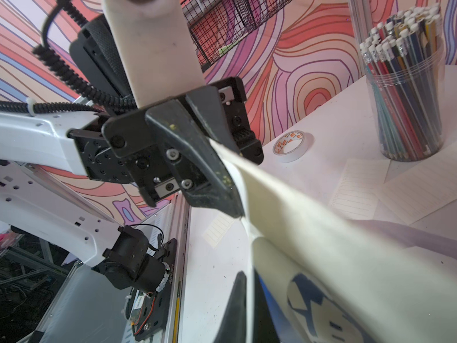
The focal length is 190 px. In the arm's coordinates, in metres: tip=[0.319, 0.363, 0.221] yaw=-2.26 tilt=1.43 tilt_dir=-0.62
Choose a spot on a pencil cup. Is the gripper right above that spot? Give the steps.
Pencil cup: pixel (405, 89)
Spot straight below the gripper: below the picture
Gap right in the picture ≈ 0.197 m
Gap up in the picture ≈ 0.220 m
Picture right, in the arm's axes = (cos(yaw), sin(yaw)) = (cos(-2.26), sin(-2.26)) = (-0.636, -0.772)
Picture up, in the arm's axes = (-sin(yaw), cos(yaw)) = (0.772, -0.636)
Move = gap right × picture right + gap up × picture up = 0.197 × (-0.636, -0.772) + 0.220 × (0.772, -0.636) = (0.045, -0.292) m
New position = tip + move = (0.319, 0.363) + (0.045, -0.292) = (0.364, 0.071) m
Length of the move = √(0.045² + (-0.292)²) = 0.295 m
Lined up (within 0.02 m)? 0.295 ≥ 0.02, so no
